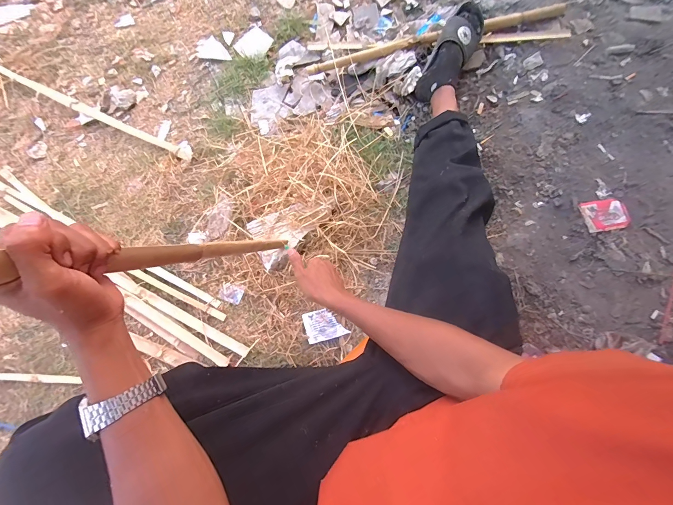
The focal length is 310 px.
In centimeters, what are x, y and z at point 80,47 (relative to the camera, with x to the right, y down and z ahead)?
(-86.0, -68.9, 105.3)

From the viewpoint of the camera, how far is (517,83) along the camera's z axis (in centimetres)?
90.7

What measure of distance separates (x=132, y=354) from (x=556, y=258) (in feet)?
2.828

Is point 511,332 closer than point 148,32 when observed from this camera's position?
Yes

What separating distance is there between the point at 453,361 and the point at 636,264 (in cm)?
68.4

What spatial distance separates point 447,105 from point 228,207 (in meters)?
0.617

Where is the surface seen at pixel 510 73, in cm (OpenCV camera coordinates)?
(51.1, -52.3, 91.8)

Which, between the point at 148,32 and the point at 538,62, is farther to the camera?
the point at 148,32

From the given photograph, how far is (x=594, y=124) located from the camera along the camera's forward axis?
0.830m

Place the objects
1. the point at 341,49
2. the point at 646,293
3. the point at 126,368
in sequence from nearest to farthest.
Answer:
the point at 126,368 < the point at 646,293 < the point at 341,49

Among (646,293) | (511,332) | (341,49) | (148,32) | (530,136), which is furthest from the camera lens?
(148,32)

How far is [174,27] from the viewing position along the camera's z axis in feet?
3.456

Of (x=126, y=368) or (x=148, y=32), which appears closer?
(x=126, y=368)

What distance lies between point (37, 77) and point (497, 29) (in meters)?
1.463

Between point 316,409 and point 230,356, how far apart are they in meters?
0.430

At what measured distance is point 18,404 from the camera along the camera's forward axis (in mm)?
775

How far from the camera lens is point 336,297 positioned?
484mm

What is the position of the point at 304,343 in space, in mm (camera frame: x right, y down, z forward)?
(-73, 209, 724)

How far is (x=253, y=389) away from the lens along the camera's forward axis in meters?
0.380

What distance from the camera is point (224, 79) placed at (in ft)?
3.201

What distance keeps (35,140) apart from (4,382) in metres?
0.698

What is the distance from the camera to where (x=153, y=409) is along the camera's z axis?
10.80 inches

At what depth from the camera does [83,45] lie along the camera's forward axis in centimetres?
105.3
